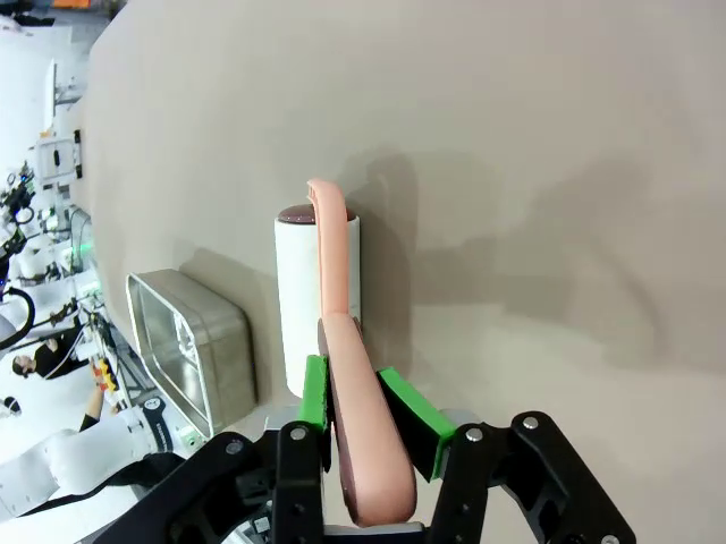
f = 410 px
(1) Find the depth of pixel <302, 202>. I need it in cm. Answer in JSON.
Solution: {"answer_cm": 25.6}
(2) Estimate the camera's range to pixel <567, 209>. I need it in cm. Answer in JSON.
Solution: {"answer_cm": 14.9}
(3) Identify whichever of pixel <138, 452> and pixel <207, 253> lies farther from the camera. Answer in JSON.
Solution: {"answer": "pixel <138, 452>"}
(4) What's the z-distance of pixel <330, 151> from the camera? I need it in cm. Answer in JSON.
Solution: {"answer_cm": 22.8}
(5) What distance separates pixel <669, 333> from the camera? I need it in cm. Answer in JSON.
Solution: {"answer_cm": 12.9}
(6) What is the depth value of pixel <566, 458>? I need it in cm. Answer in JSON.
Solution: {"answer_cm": 9.1}
